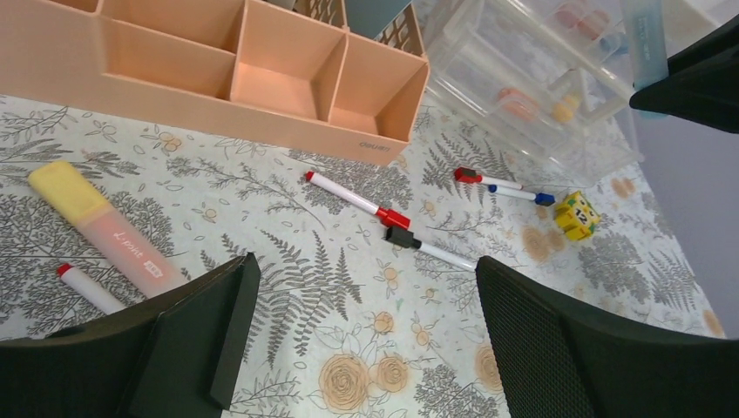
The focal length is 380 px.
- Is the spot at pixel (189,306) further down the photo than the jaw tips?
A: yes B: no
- A
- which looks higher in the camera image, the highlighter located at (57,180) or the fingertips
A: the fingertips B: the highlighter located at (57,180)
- B
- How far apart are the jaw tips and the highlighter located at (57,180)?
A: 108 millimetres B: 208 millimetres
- B
